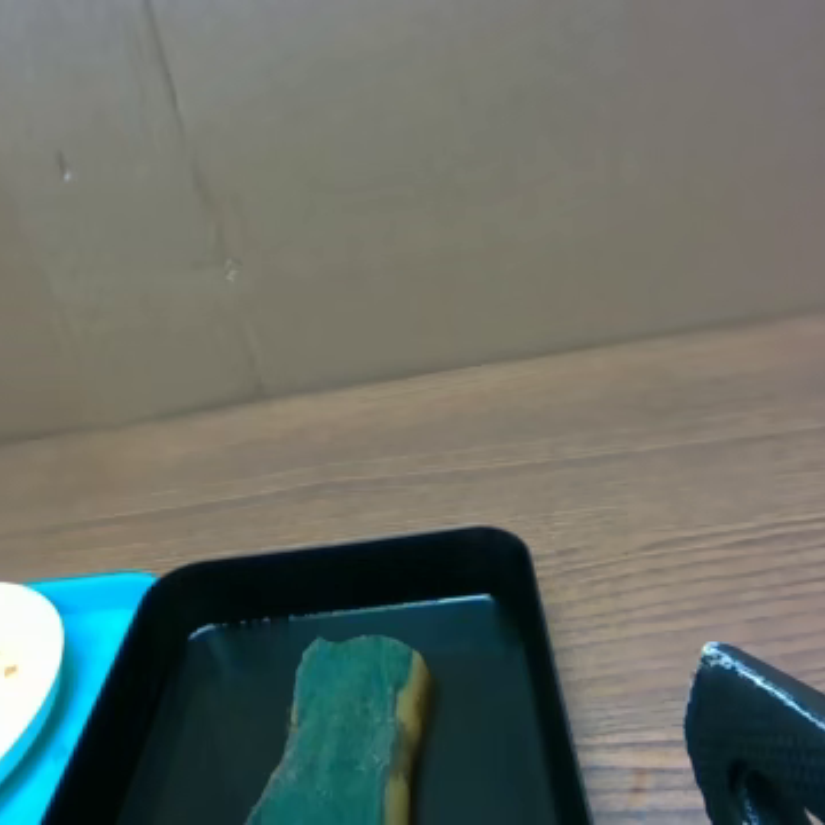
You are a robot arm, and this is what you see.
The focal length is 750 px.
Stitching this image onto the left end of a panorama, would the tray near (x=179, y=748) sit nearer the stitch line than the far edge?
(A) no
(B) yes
(A)

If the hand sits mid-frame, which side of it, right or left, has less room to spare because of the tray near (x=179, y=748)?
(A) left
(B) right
(A)

